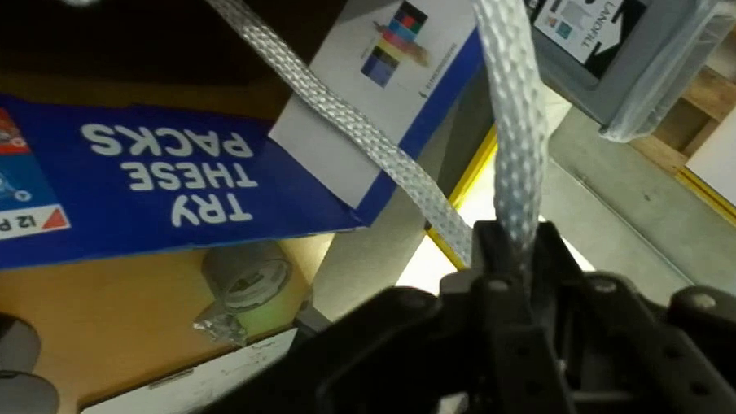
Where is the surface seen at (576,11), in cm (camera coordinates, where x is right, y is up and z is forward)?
(76.9, 72.3, 213.0)

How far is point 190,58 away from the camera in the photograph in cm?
36.7

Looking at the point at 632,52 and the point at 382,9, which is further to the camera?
the point at 632,52

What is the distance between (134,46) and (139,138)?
0.357 feet

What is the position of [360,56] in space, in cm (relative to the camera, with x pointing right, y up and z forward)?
(-0.4, 7.5, 29.4)

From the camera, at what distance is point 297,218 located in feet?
0.940

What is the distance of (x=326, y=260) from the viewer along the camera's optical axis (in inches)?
121.91

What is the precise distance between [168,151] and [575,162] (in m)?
3.595

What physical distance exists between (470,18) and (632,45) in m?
1.919

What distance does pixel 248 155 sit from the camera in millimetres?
301

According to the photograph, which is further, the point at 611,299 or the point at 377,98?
the point at 377,98

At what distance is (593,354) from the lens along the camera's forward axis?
0.379 feet

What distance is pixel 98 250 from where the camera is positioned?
221 mm

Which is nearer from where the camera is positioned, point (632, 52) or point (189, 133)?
point (189, 133)

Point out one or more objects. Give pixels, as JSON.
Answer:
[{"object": "white rope", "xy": [515, 102]}]

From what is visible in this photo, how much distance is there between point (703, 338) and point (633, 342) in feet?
0.081

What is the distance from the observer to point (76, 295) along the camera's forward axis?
0.588 meters

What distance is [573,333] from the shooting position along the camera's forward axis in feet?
0.425
